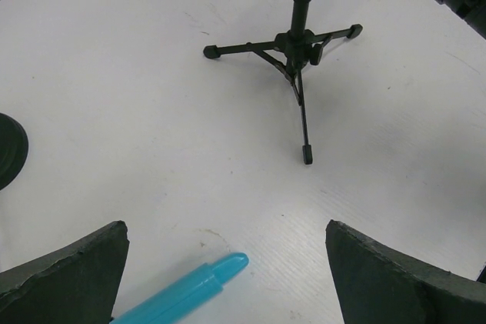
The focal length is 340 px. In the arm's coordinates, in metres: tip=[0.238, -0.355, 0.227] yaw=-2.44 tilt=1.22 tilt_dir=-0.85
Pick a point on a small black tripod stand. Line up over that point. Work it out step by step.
Small black tripod stand: pixel (301, 44)
Spot straight below the gripper: (242, 274)
Gap right in the picture ≈ 0.062 m
Gap up in the picture ≈ 0.215 m
Picture right, in the arm's axes = (cos(yaw), sin(yaw)) = (cos(-2.44), sin(-2.44)) = (-0.764, -0.645)
Picture up, in the arm's axes = (-sin(yaw), cos(yaw)) = (0.645, -0.764)
Move = gap right × picture right + gap up × picture up = 0.062 × (-0.764, -0.645) + 0.215 × (0.645, -0.764) = (0.091, -0.204) m
New position = tip + move = (0.238, -0.355) + (0.091, -0.204) = (0.329, -0.559) m
Length of the move = √(0.091² + (-0.204)²) = 0.223 m
Already lined up (within 0.02 m)? 0.223 ≥ 0.02, so no
